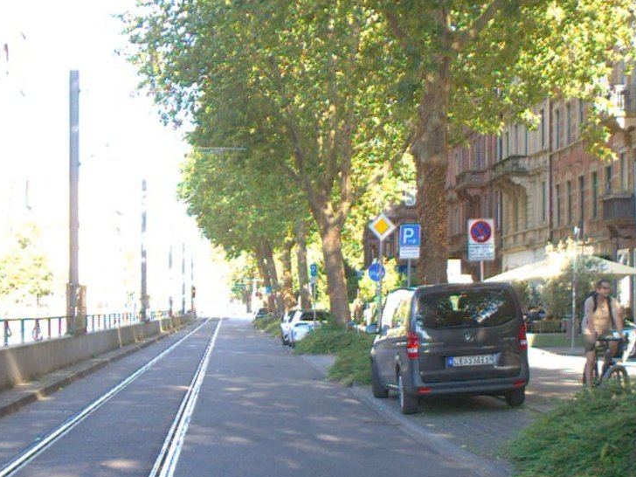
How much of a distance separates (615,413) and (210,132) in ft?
115

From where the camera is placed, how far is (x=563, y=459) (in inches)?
491

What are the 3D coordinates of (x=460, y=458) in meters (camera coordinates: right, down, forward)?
(1.63, 2.39, 16.16)

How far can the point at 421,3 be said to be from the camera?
2981cm

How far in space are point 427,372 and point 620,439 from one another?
9.29 meters

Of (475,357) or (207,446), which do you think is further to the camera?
(475,357)

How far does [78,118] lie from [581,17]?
12.5m

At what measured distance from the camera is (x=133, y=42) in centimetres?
4499

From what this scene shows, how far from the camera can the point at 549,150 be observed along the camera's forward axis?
230 ft

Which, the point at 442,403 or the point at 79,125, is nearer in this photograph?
the point at 442,403

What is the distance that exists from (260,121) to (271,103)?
1.74 m

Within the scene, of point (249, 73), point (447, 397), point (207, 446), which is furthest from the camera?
point (249, 73)

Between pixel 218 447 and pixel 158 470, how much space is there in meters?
2.39

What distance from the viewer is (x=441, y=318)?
2109cm

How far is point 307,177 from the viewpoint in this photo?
4935cm

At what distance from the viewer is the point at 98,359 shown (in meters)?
38.8

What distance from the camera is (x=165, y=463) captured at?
50.5ft

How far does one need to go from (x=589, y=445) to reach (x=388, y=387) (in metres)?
12.4

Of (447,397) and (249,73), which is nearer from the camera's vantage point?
(447,397)

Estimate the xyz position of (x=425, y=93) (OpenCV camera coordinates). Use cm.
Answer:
(216, -280, 2912)

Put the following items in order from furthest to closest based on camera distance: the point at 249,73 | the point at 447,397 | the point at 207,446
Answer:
the point at 249,73, the point at 447,397, the point at 207,446

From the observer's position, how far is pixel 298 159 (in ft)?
161

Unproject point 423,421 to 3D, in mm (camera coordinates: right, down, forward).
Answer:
(1590, 2643, 21395)
